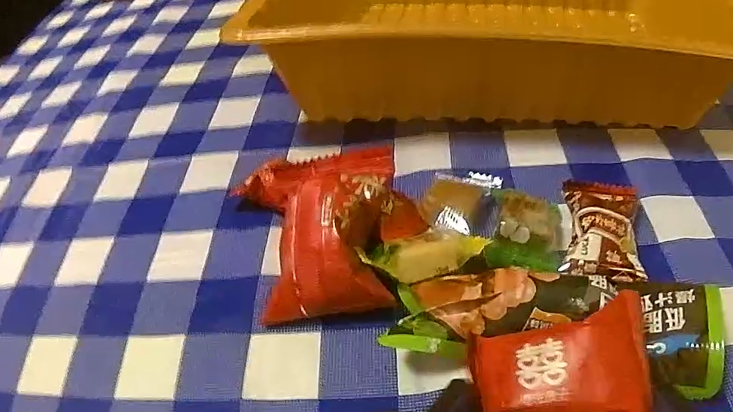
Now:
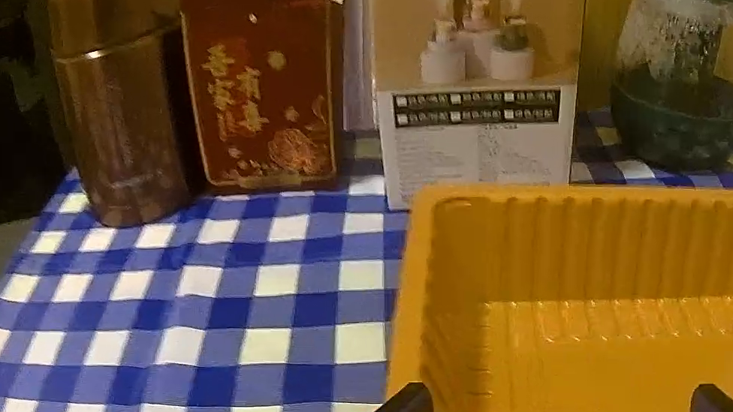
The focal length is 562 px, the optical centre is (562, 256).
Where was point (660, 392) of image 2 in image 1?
hidden
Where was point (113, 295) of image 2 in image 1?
[104, 31]
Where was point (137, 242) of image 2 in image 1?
[128, 5]
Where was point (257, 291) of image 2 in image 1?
[209, 14]
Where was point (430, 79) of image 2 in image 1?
out of view
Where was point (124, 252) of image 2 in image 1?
[117, 11]
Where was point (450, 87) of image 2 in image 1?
out of view
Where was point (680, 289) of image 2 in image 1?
out of view
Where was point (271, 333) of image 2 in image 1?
[211, 31]
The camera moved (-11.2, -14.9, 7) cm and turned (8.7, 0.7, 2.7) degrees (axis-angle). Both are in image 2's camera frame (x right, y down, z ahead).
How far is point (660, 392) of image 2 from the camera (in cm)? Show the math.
In image 1: hidden, so can't triangulate
Depth ≈ 29.0 cm
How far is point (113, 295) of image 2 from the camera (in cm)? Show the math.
In image 1: (104, 31)
Lens distortion: too large to triangulate
Depth ≈ 28.1 cm
